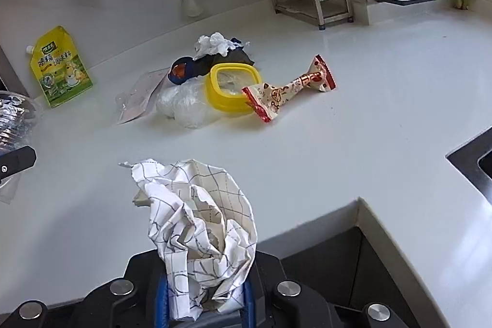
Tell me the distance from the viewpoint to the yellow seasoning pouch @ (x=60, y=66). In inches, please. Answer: The camera is separated from the yellow seasoning pouch @ (x=60, y=66) by 24.7 inches.
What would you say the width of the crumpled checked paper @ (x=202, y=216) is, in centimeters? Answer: To fit around the crumpled checked paper @ (x=202, y=216), the fingers should spread 3.5 centimeters.
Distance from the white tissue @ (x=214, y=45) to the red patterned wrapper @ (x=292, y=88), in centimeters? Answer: The Euclidean distance from the red patterned wrapper @ (x=292, y=88) to the white tissue @ (x=214, y=45) measures 15.4 centimeters.
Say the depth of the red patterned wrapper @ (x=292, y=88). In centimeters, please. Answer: The red patterned wrapper @ (x=292, y=88) has a depth from the camera of 30.4 centimeters.
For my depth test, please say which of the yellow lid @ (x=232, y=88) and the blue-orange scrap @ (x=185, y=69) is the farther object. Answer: Comparing the yellow lid @ (x=232, y=88) with the blue-orange scrap @ (x=185, y=69), the object at greater depth is the blue-orange scrap.
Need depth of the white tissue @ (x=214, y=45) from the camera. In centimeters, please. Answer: Relative to the camera, the white tissue @ (x=214, y=45) sits at a depth of 40.2 centimeters.
